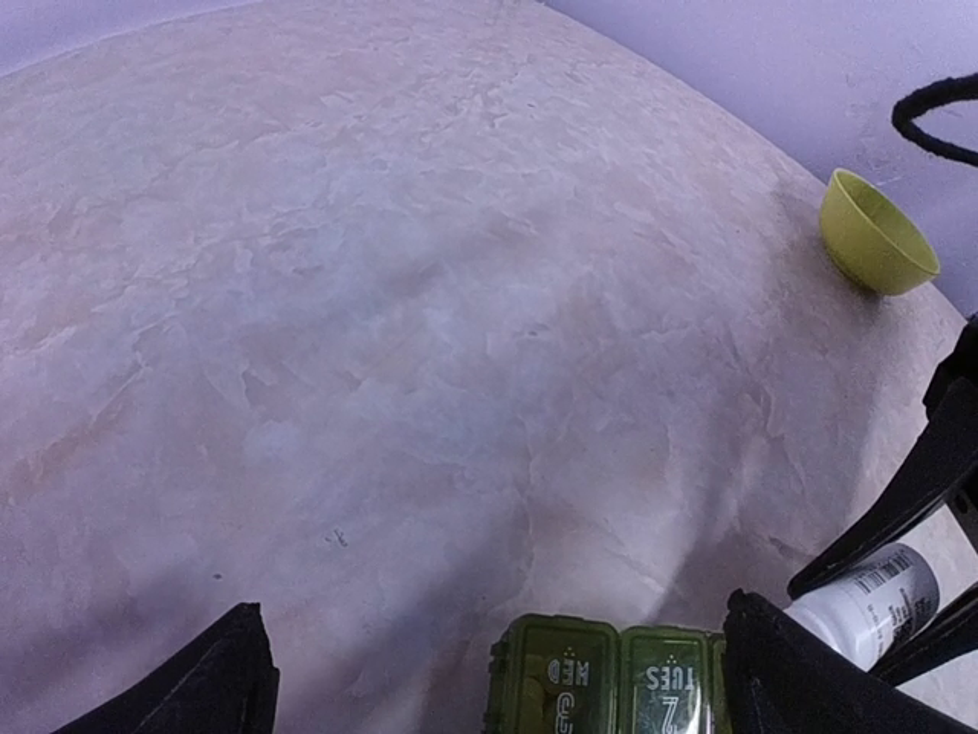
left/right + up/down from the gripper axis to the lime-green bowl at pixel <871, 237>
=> To center the lime-green bowl at pixel <871, 237> on the tool axis, the gripper moves 25.8 centimetres to the right and 3.6 centimetres up.
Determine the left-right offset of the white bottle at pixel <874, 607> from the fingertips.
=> The horizontal offset in the image from the tool tip to the white bottle at pixel <874, 607> is 10.1 centimetres to the right.
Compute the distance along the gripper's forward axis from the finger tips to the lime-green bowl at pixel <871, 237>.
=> The approach depth from the fingertips to the lime-green bowl at pixel <871, 237> is about 24.1 centimetres.
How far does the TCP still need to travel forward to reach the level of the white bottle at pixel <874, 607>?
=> The forward distance from the fingertips along the approach axis to the white bottle at pixel <874, 607> is 0.7 centimetres.
